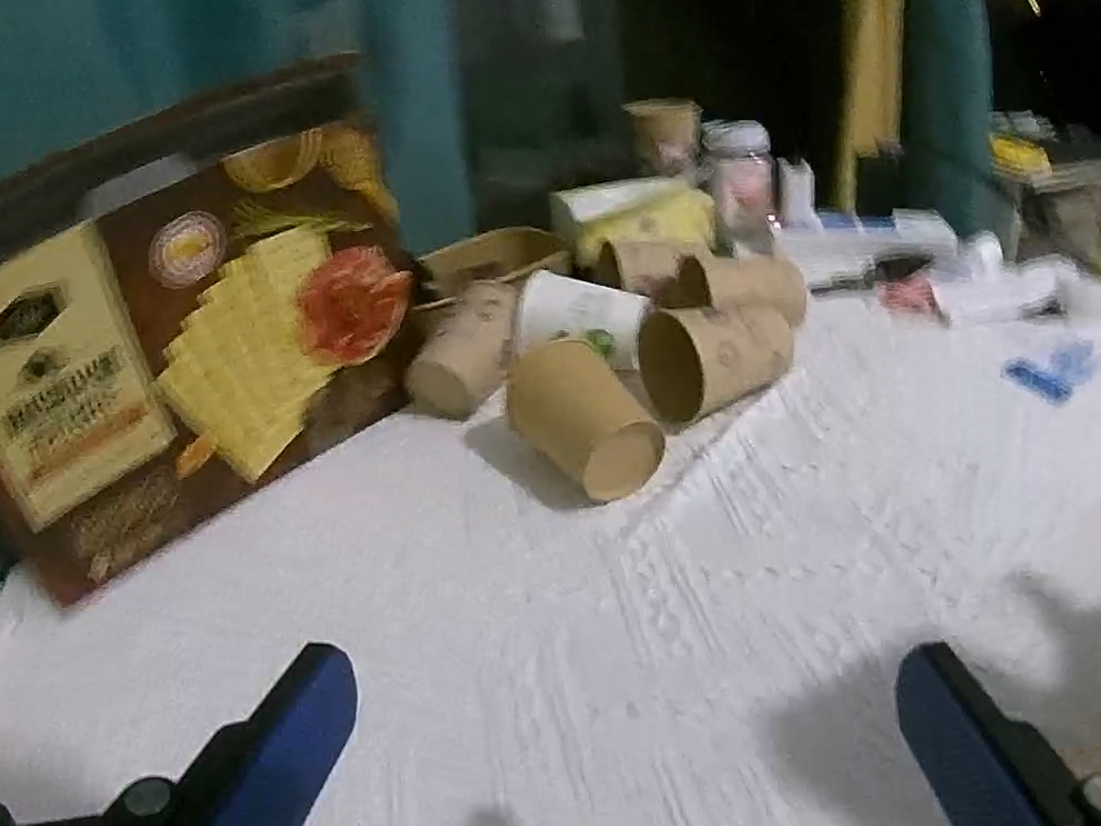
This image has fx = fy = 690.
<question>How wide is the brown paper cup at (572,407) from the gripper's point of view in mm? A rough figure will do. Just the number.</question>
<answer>57</answer>
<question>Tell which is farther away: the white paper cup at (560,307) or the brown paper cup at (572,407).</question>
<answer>white paper cup</answer>
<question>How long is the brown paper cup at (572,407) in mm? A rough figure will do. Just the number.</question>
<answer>101</answer>
